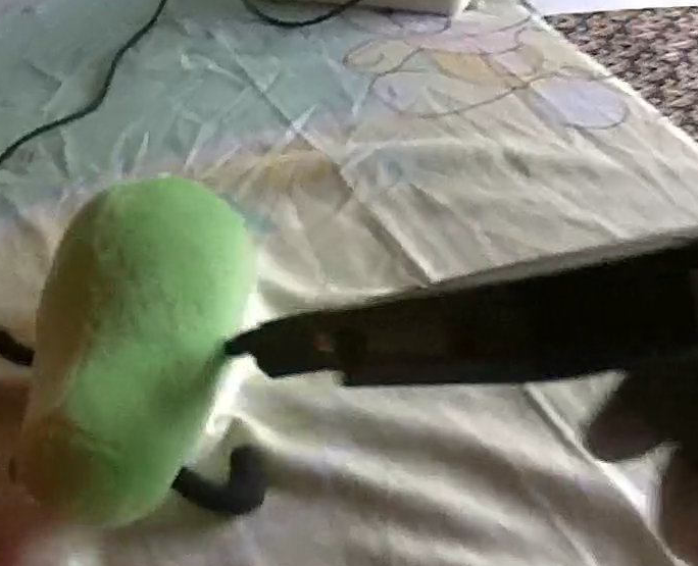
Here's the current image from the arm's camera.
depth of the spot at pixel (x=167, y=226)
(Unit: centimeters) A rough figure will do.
24 cm.

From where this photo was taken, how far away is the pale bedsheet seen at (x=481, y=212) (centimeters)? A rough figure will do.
Close to 37 cm.

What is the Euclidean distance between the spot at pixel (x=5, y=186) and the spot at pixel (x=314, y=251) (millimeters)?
~184 mm

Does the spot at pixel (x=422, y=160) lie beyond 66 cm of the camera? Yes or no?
no

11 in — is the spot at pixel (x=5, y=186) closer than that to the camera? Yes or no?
no

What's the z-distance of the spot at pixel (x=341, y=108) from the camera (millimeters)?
Roughly 436 mm from the viewpoint.

